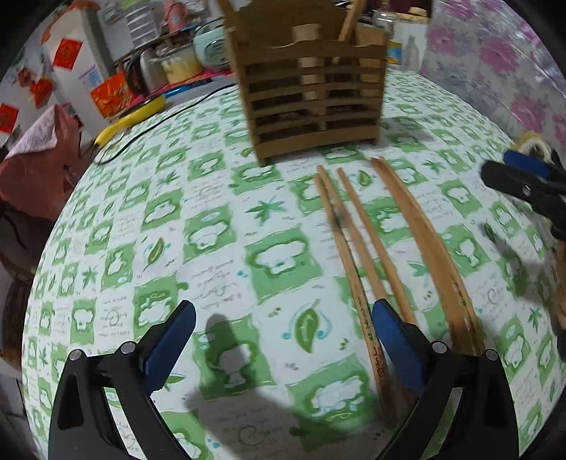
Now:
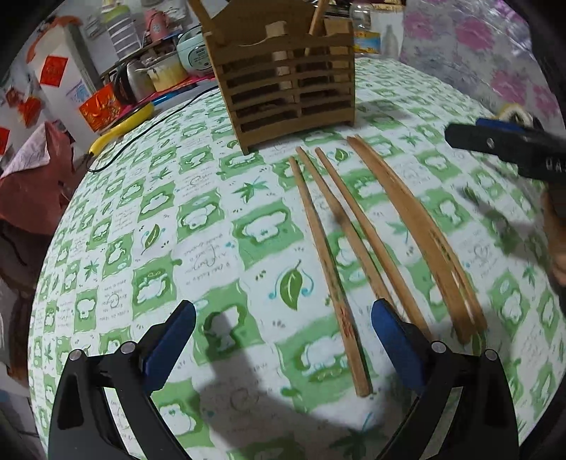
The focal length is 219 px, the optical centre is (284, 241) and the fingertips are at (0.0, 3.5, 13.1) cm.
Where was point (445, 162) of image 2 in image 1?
[467, 194]
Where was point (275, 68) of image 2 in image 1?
[301, 75]
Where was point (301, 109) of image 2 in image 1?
[325, 122]
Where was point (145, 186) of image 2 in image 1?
[151, 190]
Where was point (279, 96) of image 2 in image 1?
[303, 106]
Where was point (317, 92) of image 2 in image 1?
[344, 106]
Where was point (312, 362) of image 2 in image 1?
[323, 405]
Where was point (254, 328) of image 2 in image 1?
[266, 368]
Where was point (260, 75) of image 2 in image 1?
[285, 81]
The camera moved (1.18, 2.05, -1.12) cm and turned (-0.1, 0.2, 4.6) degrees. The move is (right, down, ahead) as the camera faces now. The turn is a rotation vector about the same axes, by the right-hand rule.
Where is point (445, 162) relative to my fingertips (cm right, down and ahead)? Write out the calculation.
In image 1: (467, 194)
Lens distortion: too large to triangulate
Depth by eye ≈ 17.3 cm
Right of the camera ≈ 17.1 cm
Down from the camera ≈ -8.3 cm
From the fingertips = (right, down, depth) - fingertips = (17.1, -8.3, 17.3) - (0.0, 3.5, 13.1) = (17.1, -11.8, 4.2) cm
Is that point where the fingertips would close? no
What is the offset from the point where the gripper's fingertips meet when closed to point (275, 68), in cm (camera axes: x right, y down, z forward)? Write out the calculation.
In image 1: (301, 75)
Lens distortion: too large to triangulate
Depth by eye ≈ 15.5 cm
Right of the camera ≈ -0.8 cm
Down from the camera ≈ -16.0 cm
From the fingertips = (right, down, depth) - fingertips = (-0.8, -16.0, 15.5) - (0.0, 3.5, 13.1) = (-0.8, -19.5, 2.4) cm
Is that point where the fingertips would close? no
